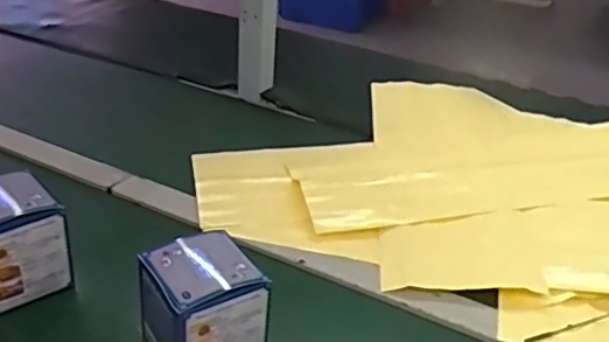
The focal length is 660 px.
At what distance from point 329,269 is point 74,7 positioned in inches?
34.69

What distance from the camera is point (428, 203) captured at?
769 mm

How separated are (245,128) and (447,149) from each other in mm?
413

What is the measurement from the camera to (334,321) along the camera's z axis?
713mm

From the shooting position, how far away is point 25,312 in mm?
604

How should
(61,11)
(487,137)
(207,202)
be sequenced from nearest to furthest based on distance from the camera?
(207,202), (487,137), (61,11)

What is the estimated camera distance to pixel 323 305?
0.704 m

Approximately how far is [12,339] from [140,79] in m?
0.575

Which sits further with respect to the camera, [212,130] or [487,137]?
[212,130]

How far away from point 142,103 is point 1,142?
1.031ft

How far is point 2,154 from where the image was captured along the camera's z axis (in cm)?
83.3

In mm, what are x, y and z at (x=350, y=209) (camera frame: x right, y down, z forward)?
(53, 44, 759)

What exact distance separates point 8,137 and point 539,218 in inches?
26.41

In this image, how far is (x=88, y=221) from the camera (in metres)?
0.808

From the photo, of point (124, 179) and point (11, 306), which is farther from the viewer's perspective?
point (124, 179)

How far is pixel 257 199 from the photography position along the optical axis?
793 mm

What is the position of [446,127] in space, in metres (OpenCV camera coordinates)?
(0.201, -0.061, 0.938)

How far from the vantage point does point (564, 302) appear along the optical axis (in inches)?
25.89

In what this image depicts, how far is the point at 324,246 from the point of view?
72.3 cm

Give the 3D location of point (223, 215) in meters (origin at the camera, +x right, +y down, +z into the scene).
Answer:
(-0.093, 0.051, 0.755)

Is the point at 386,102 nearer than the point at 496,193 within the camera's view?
No

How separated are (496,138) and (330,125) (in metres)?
0.292

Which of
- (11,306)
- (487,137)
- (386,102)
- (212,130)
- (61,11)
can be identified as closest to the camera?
(11,306)
